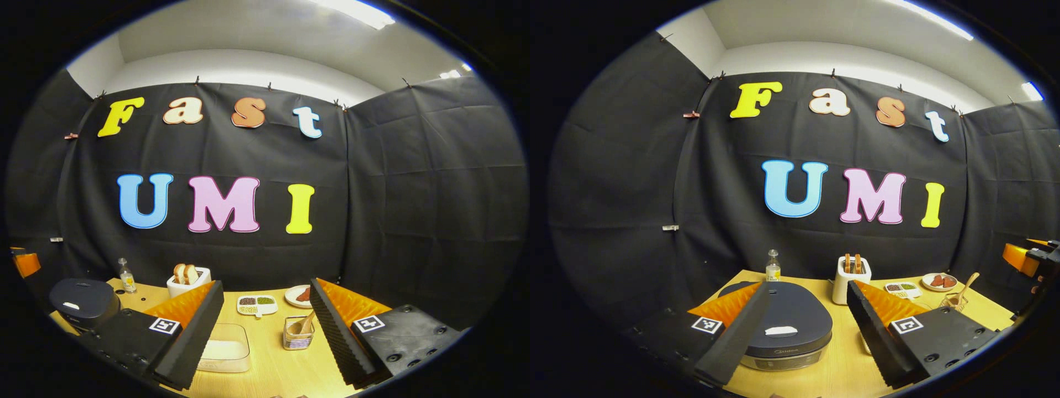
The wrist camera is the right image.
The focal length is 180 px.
### Find the depth of pixel (841, 161). I need it in m.
About 0.921 m from the camera.

### Estimate how far from the lens pixel (892, 277) is. I need it in m.
The camera is 0.823 m from pixel (892, 277).

### Find the depth of the white toaster at (851, 273). I need it in m.
The camera is 0.565 m from the white toaster at (851, 273).

### Of the small bottle at (772, 268) and pixel (926, 147), which is a longer way from the camera?
Pixel (926, 147) is the more distant one.

